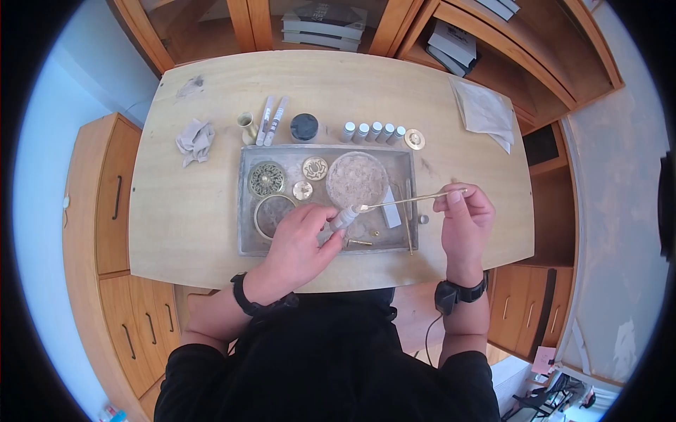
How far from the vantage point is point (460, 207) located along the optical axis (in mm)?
229

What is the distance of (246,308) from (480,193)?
353mm

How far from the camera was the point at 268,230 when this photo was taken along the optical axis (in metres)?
0.344

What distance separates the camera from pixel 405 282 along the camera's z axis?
40.4cm

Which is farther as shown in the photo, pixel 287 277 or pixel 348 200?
pixel 348 200

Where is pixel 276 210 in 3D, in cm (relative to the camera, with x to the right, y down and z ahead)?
(-11.4, 0.8, 34.7)

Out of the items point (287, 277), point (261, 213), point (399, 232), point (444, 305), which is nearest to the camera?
point (287, 277)

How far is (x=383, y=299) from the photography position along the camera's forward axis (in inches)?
20.96

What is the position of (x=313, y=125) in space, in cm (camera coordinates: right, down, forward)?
(-5.4, -13.8, 34.8)

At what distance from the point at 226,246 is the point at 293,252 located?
0.176 metres

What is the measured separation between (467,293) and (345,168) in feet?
0.909

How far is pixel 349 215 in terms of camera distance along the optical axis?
0.953 ft

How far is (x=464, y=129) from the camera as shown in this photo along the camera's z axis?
45.1cm

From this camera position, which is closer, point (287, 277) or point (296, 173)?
point (287, 277)

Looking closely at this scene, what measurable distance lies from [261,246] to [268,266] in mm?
93

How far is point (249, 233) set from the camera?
344 millimetres

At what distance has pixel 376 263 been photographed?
0.387 meters

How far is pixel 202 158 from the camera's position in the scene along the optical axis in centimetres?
33.4

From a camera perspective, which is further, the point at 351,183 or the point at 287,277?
the point at 351,183

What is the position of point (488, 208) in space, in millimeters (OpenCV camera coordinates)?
(184, 4, 233)

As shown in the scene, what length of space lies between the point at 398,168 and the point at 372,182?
89mm

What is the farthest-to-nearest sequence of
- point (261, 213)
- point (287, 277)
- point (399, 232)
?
1. point (399, 232)
2. point (261, 213)
3. point (287, 277)

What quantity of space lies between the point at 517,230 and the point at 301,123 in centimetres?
58.1
